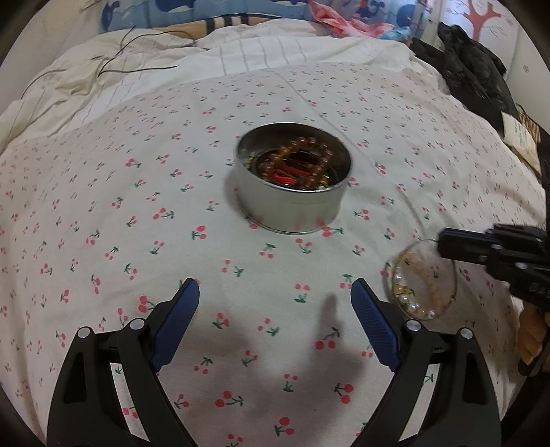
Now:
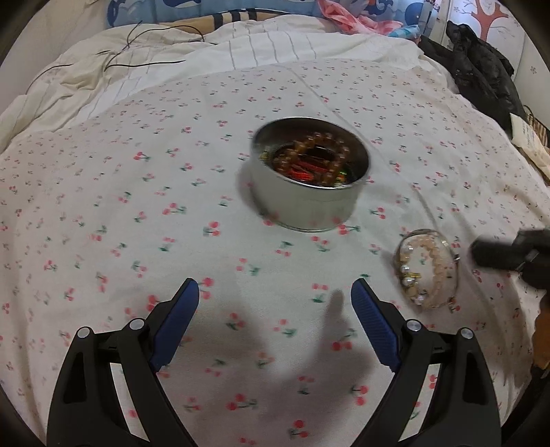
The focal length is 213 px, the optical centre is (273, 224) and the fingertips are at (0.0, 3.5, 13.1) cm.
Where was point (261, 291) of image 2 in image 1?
[246, 292]
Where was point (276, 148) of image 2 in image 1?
[261, 154]
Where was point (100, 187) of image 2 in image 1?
[94, 193]
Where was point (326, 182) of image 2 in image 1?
[309, 185]
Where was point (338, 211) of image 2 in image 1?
[321, 213]
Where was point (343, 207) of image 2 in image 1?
[326, 210]
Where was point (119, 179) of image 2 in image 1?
[111, 185]
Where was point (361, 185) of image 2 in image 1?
[345, 188]
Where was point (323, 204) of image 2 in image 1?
[306, 207]
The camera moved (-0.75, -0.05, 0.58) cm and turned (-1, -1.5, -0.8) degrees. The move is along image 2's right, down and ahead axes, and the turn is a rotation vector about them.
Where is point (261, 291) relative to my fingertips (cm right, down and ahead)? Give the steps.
In image 1: (246, 292)
Lens distortion: too large to triangulate
Estimated depth ≈ 13.3 cm
Right of the camera ≈ -0.7 cm
Down from the camera ≈ 4.4 cm
Offset = (right, down, depth) - fingertips = (-0.7, 4.4, 13.3) - (0.0, 3.5, 13.1) = (-0.7, 0.9, 0.2) cm
Between the fingers? yes
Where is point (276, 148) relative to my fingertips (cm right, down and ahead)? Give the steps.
In image 1: (261, 154)
Lens distortion: small
Corrected for the turn = (261, 154) rotated by (1, 1.5, 0.8) degrees = (268, 150)
Disparity in x = 268 - 276 = -8 px, too small to triangulate
Estimated depth ≈ 17.7 cm
Right of the camera ≈ 0.3 cm
Down from the camera ≈ -6.6 cm
Offset = (right, down, depth) - fingertips = (0.3, -6.6, 17.7) - (0.0, 3.5, 13.1) = (0.3, -10.1, 4.6) cm
Between the fingers? no
